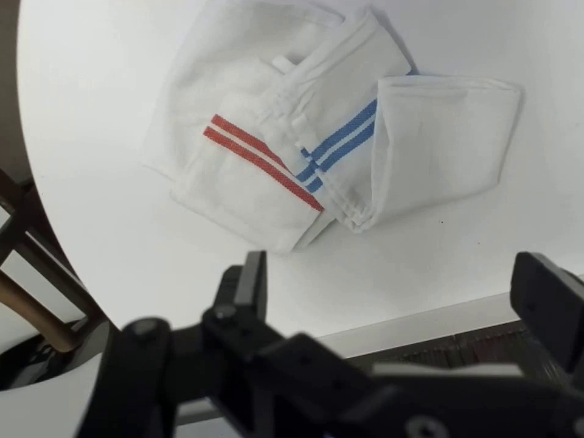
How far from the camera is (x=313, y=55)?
1.258 feet

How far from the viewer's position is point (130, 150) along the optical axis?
48.1 centimetres

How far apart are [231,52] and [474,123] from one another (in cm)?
22.7

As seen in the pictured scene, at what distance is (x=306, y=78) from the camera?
0.390 meters

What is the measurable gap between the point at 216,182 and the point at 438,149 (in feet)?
0.708

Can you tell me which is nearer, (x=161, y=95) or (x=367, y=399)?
(x=367, y=399)

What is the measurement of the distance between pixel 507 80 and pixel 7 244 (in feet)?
2.769

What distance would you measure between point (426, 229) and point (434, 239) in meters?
0.016

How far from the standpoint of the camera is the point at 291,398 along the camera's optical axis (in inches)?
3.50

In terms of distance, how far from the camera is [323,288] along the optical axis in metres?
0.516

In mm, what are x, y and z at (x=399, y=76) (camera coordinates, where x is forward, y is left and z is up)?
(389, -95, 124)

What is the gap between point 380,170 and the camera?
0.407 m

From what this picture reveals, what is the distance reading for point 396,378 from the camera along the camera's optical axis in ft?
0.316

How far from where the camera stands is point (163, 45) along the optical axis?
0.421 meters

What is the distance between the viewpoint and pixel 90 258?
564 millimetres

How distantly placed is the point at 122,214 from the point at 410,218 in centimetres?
32.5

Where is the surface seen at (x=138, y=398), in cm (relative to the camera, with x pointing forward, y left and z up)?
(8.6, 2.9, -3.4)

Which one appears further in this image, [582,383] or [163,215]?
[163,215]

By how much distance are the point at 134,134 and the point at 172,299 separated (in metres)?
0.220

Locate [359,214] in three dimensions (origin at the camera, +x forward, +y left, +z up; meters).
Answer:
(0.447, -0.068, 0.005)

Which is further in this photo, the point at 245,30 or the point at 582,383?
the point at 245,30
